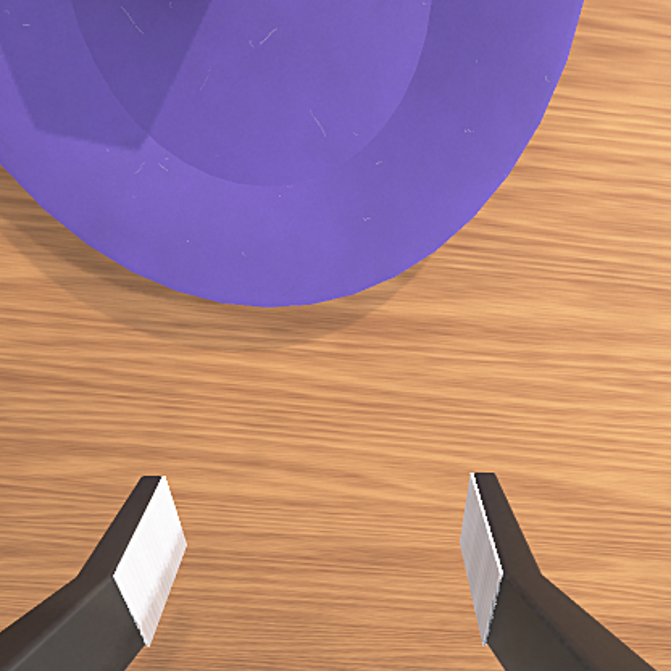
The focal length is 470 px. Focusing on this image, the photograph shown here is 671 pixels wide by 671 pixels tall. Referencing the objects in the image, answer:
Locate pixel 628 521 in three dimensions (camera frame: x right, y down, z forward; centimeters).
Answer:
(18.2, 11.6, 27.5)

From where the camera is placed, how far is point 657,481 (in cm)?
26.1

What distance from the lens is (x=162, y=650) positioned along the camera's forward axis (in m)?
0.35

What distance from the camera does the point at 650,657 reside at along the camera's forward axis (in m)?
0.34

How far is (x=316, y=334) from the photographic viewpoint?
22.9 centimetres

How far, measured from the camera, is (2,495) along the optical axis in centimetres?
28.1

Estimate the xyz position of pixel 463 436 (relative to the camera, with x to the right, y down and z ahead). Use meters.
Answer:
(0.071, 0.056, 0.252)

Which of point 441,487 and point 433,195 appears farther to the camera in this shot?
point 441,487

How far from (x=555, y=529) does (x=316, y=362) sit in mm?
189

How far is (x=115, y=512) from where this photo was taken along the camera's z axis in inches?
11.20

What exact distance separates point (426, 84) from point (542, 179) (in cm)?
6.1

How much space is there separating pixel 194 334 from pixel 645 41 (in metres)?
0.22

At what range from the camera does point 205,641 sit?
340 millimetres

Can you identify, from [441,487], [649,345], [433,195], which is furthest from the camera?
[441,487]

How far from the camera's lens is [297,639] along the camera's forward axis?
1.105 feet

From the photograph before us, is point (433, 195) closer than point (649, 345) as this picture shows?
Yes

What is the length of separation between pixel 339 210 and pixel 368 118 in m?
0.04
